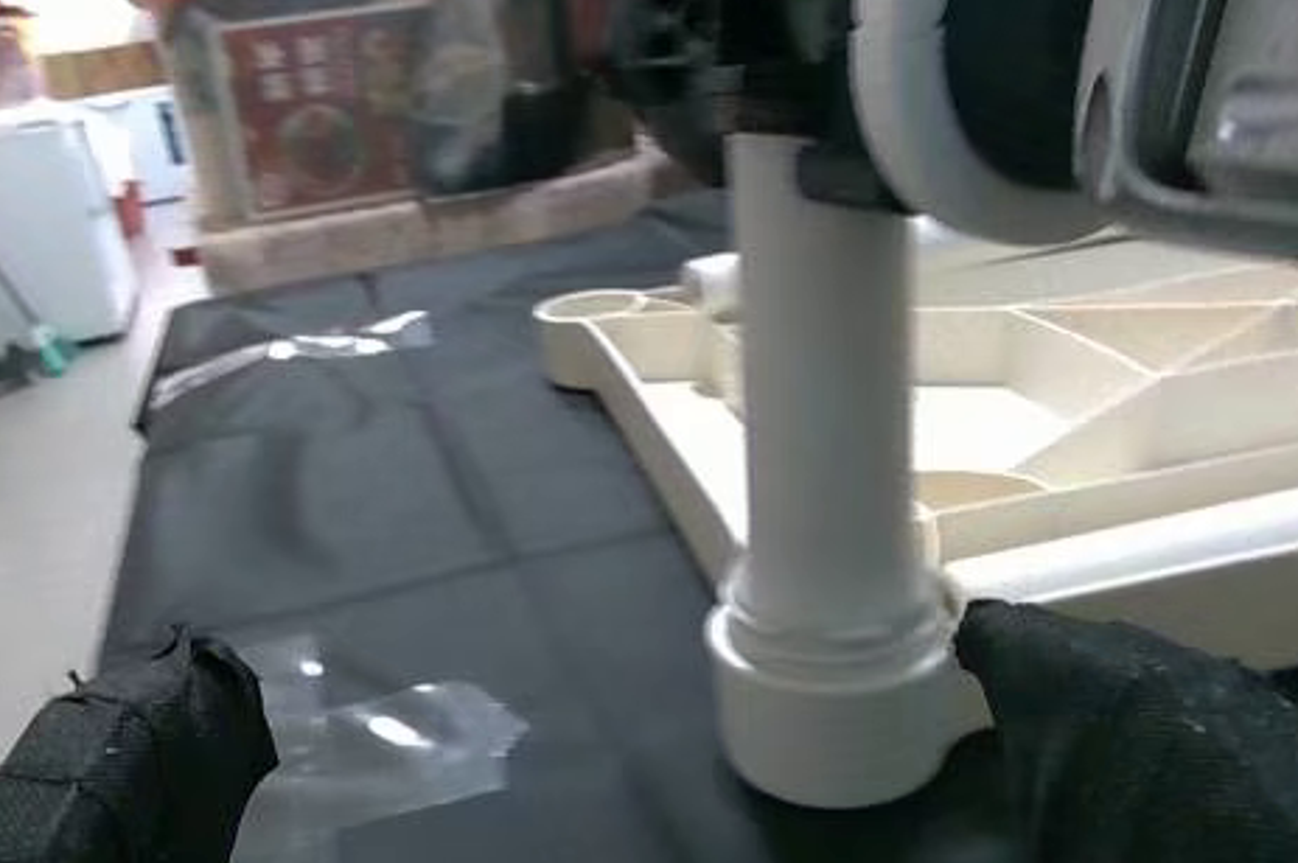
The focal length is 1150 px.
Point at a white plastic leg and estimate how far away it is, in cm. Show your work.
Pixel: (848, 699)
Edges: (767, 137), (858, 804)
Size in pixels = √((858 - 767)² + (804 - 137)²) = 673 px
True size ≈ 14.9 cm
Distance from the camera = focal length × true size / size in pixels = 1150 × 14.9 / 673 = 25.5 cm
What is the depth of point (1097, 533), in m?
0.30
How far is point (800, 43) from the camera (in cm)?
19.0
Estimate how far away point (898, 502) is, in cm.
24.5
